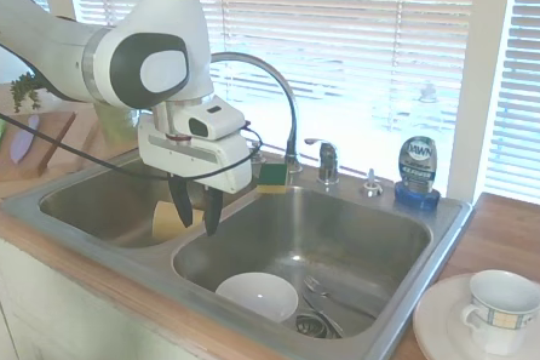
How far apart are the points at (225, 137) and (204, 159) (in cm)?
5.5
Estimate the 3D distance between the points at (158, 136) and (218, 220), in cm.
15.3
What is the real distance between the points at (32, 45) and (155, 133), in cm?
20.7
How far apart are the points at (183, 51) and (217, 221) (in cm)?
26.7
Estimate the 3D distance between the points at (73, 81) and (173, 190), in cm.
23.9
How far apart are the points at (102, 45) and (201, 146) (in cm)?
17.4
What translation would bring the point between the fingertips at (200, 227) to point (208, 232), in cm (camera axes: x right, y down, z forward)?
1.7, 0.4, -2.9
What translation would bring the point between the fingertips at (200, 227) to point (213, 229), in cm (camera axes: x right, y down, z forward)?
2.4, 0.1, -2.7
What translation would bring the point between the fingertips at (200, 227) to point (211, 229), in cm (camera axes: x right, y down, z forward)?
2.1, 0.0, -3.2
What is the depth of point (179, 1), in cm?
56.6
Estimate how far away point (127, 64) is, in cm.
51.0
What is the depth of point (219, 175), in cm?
64.1
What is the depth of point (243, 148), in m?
0.636
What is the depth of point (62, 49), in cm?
55.0
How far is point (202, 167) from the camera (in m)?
0.658
